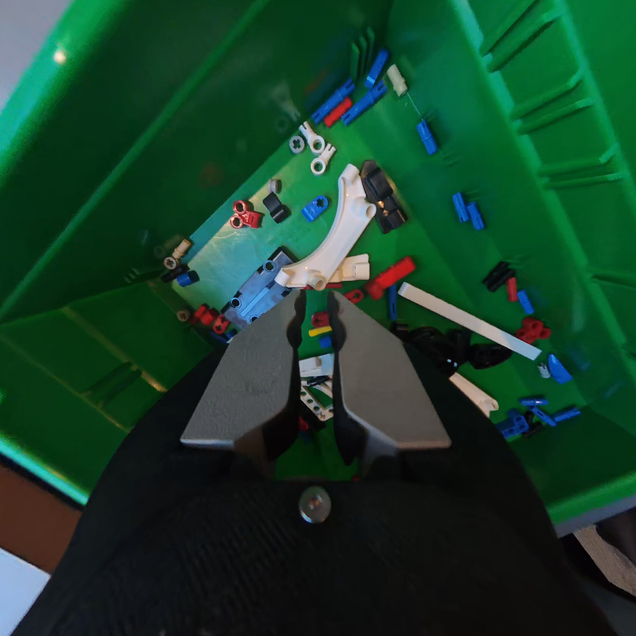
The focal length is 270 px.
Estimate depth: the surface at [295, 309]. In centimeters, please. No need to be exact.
Depth: 12 cm.
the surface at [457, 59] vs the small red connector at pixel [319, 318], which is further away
It's the small red connector at pixel [319, 318].
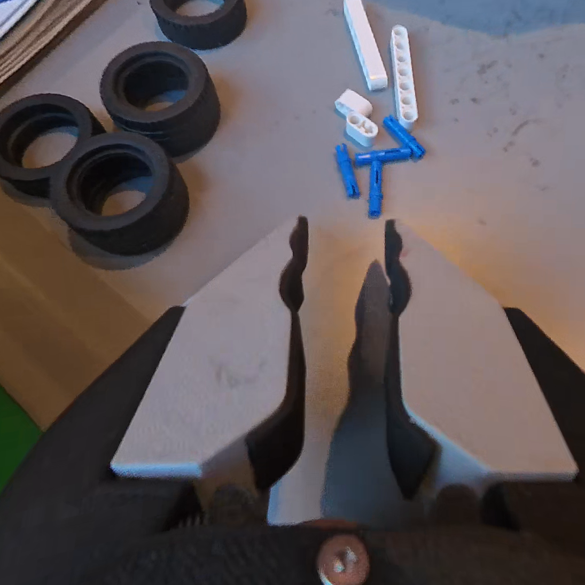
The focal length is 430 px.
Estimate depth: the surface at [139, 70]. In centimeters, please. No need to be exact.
Depth: 18 cm.
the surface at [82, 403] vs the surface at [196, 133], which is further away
It's the surface at [196, 133].
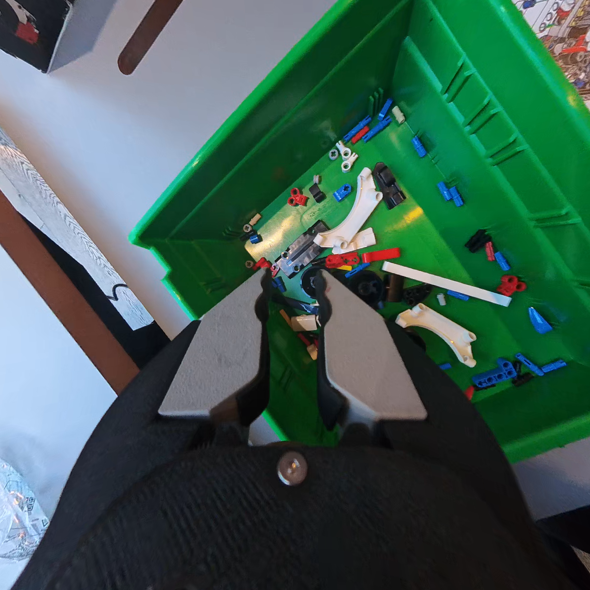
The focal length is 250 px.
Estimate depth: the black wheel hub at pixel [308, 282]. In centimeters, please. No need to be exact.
Depth: 23 cm.
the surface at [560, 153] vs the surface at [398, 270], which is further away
It's the surface at [398, 270].
